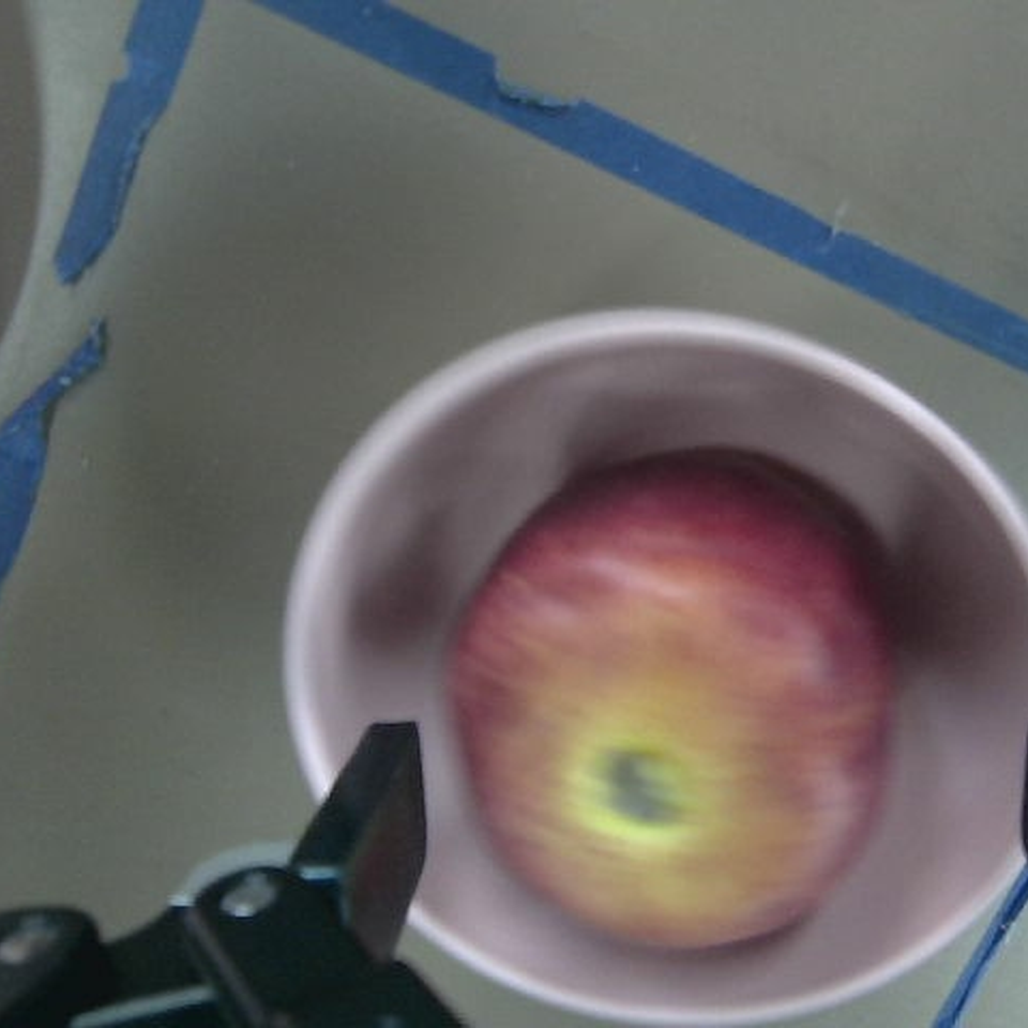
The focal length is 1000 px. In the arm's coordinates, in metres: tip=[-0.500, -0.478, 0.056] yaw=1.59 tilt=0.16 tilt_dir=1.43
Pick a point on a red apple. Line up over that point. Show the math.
Red apple: pixel (669, 662)
Going straight down, the gripper lands at: (712, 737)
Offset right in the image: about -0.007 m
Offset up in the image: about 0.013 m
Image right, in the arm's axes = (cos(yaw), sin(yaw)) = (cos(1.59), sin(1.59)) = (-0.019, 1.000)
Image up, in the arm's axes = (-sin(yaw), cos(yaw)) = (-1.000, -0.019)
Move = offset right * image right + offset up * image up = -0.007 * (-0.019, 1.000) + 0.013 * (-1.000, -0.019) = (-0.013, -0.007) m
New position = tip + move = (-0.500, -0.478) + (-0.013, -0.007) = (-0.513, -0.485) m
Length of the move = sqrt((-0.013)^2 + (-0.007)^2) = 0.015 m
Lined up before moving (within 0.02 m)? 0.015 < 0.02, so yes
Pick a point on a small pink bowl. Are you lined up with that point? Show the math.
Small pink bowl: pixel (560, 397)
Going straight down, the gripper lands at: (712, 737)
Offset right in the image: about -0.021 m
Offset up in the image: about 0.050 m
Image right, in the arm's axes = (cos(yaw), sin(yaw)) = (cos(1.59), sin(1.59)) = (-0.019, 1.000)
Image up, in the arm's axes = (-sin(yaw), cos(yaw)) = (-1.000, -0.019)
Move = offset right * image right + offset up * image up = -0.021 * (-0.019, 1.000) + 0.050 * (-1.000, -0.019) = (-0.050, -0.022) m
New position = tip + move = (-0.500, -0.478) + (-0.050, -0.022) = (-0.550, -0.500) m
Length of the move = sqrt((-0.050)^2 + (-0.022)^2) = 0.055 m
Lined up (within 0.02 m)? 0.055 >= 0.02, so no
